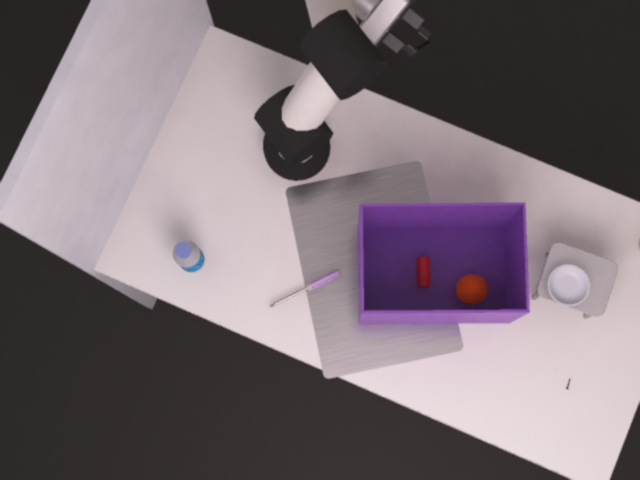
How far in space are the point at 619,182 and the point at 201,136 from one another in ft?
4.126

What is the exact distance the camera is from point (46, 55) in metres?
2.924

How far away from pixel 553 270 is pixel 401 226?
1.033 ft

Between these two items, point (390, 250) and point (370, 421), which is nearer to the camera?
point (390, 250)

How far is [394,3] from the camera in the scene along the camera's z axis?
6.638 ft

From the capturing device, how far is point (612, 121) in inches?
112.83

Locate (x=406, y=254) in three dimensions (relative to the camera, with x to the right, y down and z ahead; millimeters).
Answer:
(174, 29, 2104)

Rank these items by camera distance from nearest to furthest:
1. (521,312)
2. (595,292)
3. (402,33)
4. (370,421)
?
(521,312) < (595,292) < (370,421) < (402,33)

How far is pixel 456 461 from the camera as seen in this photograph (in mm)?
2721

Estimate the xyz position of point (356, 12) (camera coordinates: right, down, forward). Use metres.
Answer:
(0.071, -0.443, 2.038)

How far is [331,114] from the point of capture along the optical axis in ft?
7.083

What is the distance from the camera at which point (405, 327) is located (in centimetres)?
208.3

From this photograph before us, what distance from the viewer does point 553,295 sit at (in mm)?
1979

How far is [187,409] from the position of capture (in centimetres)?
275.4

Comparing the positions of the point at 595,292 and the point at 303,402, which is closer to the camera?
the point at 595,292

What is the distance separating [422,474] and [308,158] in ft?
3.372

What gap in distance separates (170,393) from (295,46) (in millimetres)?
1010
